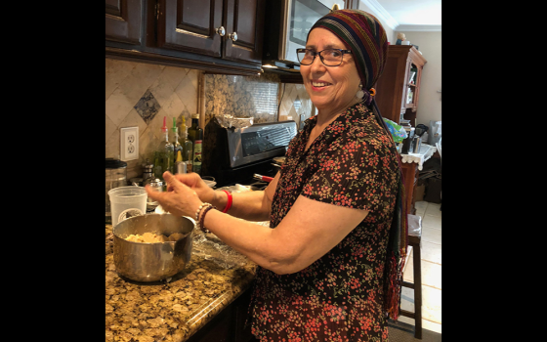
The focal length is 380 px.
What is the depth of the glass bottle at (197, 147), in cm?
203.1
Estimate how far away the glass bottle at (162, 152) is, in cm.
188.5
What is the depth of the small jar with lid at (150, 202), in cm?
163.2
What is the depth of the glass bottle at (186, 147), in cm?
198.1
